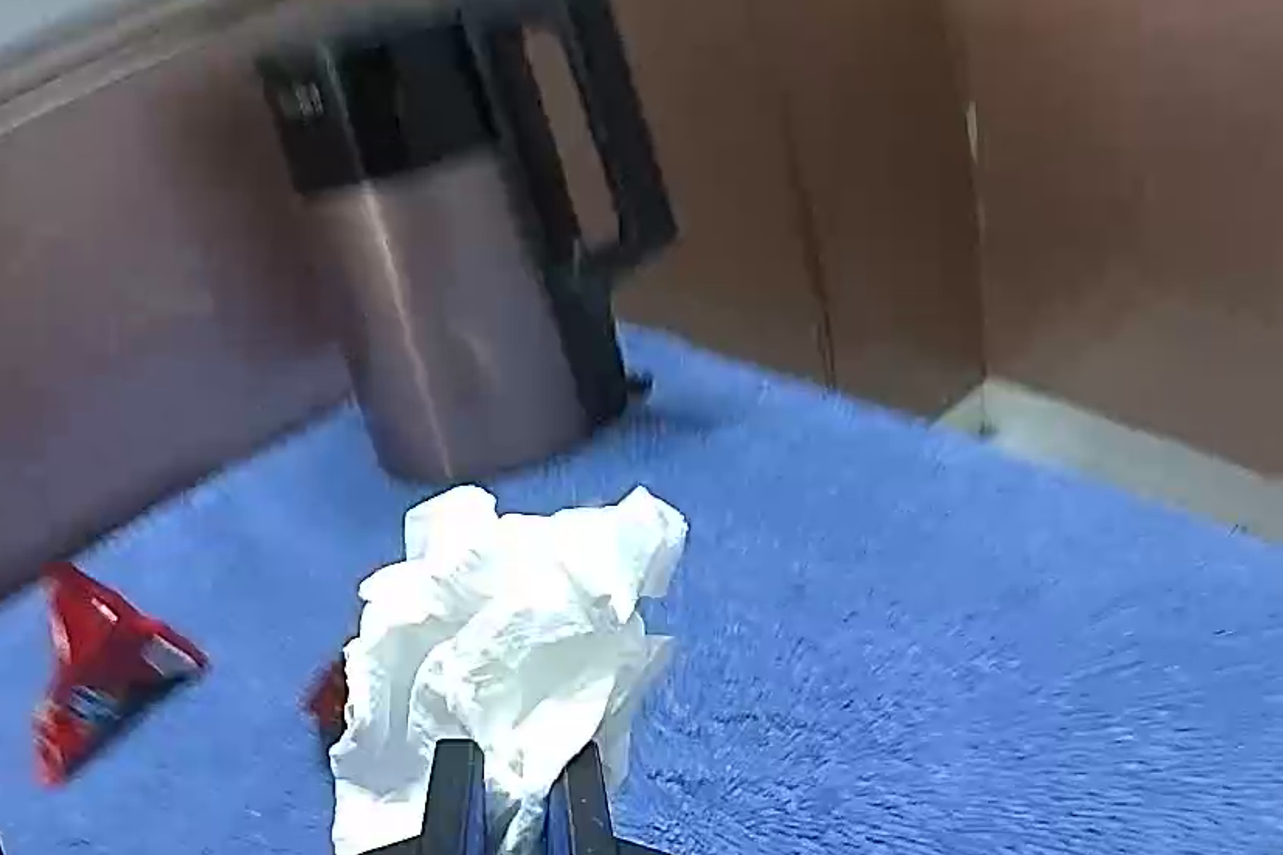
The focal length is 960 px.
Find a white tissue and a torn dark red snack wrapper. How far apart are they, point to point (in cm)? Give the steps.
White tissue: pixel (506, 635), depth ≈ 13.2 cm
Torn dark red snack wrapper: pixel (118, 657), depth ≈ 39.1 cm
Offset in the image plane ≈ 17.6 cm
Depth offset = 39.1 − 13.2 = 25.9 cm
Total distance = √(offset in the image plane² + depth offset²) = √(17.6² + 25.9²) = 31.3 cm
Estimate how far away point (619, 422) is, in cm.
50.5
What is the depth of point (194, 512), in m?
0.56
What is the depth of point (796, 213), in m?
0.83
